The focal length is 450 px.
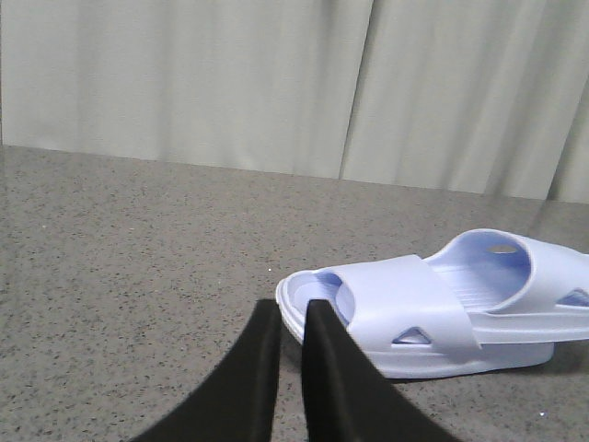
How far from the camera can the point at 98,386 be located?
266 mm

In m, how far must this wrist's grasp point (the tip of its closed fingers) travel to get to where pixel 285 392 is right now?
0.194

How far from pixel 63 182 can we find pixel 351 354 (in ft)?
1.575

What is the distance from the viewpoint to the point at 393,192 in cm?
66.9

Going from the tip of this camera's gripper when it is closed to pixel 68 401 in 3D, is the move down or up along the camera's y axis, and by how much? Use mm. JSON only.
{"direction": "down", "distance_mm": 77}

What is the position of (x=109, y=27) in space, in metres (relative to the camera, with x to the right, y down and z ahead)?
(-0.209, -0.198, 0.516)

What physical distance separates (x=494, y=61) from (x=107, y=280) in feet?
1.946

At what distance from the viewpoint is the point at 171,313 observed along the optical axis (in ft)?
1.099

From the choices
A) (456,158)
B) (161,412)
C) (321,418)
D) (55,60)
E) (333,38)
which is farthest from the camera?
(456,158)

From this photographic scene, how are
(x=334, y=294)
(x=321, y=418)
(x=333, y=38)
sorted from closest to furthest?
(x=321, y=418) < (x=334, y=294) < (x=333, y=38)

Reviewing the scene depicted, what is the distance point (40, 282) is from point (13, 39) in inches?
12.23

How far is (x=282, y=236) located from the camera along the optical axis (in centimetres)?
47.9

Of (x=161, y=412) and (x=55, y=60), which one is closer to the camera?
(x=161, y=412)

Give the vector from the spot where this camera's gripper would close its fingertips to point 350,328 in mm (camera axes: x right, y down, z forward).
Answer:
(36, 48, 178)

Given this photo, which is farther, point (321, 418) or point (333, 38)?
point (333, 38)

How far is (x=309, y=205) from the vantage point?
565 mm

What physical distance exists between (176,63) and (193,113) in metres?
0.065

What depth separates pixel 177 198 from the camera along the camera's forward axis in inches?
20.00

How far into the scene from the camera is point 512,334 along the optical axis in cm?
31.9

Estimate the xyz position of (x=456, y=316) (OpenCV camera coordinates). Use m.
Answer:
(0.109, 0.076, 0.308)

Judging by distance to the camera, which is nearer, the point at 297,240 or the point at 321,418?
the point at 321,418

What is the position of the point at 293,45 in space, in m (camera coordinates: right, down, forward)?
(-0.002, -0.199, 0.576)

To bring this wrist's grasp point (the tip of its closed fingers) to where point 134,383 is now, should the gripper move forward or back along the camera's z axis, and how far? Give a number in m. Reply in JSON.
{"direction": "forward", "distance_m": 0.157}

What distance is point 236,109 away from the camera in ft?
1.969

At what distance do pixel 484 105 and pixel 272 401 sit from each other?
0.698m

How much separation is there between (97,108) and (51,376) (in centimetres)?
37.0

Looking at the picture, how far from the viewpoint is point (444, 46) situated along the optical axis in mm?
637
